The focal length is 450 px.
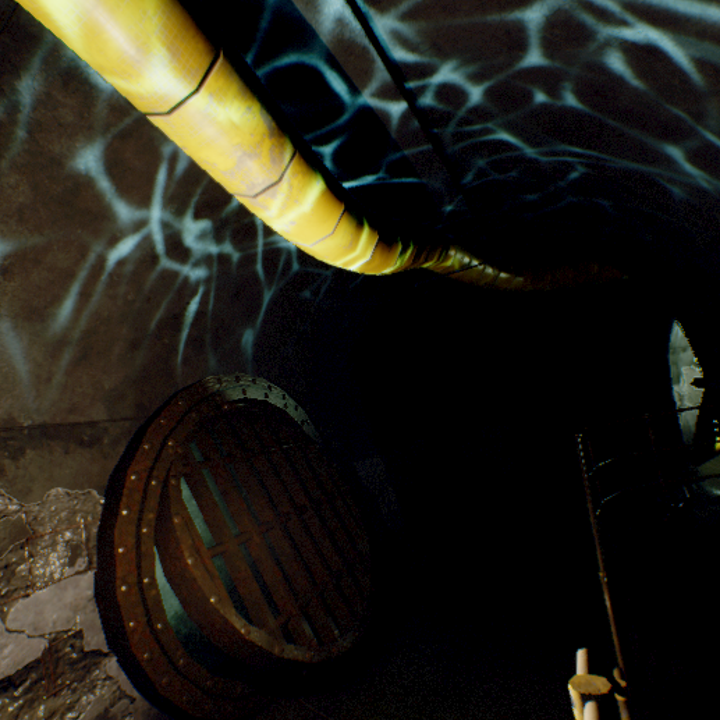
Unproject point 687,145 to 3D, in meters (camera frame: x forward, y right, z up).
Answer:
(2.50, 1.78, 1.16)

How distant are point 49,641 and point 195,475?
139 centimetres

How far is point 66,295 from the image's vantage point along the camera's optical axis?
9.49 feet

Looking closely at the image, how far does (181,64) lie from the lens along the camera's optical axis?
159 cm

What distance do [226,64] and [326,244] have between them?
1.03m

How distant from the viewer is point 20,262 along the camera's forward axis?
2.60 m

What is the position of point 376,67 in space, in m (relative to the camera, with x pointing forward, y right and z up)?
(2.53, 0.09, 1.57)

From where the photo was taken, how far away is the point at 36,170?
242 centimetres

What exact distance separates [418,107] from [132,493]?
3.35 metres

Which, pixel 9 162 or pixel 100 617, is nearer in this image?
pixel 9 162

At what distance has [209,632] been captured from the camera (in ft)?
10.1

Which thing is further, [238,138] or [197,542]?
[197,542]

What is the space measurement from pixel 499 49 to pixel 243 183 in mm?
1581

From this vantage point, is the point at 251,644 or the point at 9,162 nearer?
the point at 9,162

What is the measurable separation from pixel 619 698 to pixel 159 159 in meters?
4.04

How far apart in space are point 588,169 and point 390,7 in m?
1.95

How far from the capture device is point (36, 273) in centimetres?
270

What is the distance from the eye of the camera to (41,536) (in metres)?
2.81

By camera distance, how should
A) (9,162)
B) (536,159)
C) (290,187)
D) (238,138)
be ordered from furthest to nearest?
(536,159) > (9,162) > (290,187) > (238,138)

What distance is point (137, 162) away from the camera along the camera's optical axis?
2.74 metres

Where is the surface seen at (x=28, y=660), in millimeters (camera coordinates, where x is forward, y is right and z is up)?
(2597, -2015, -1832)

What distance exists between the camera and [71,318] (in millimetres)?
2977

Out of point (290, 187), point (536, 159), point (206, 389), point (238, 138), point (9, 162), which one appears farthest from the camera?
point (206, 389)
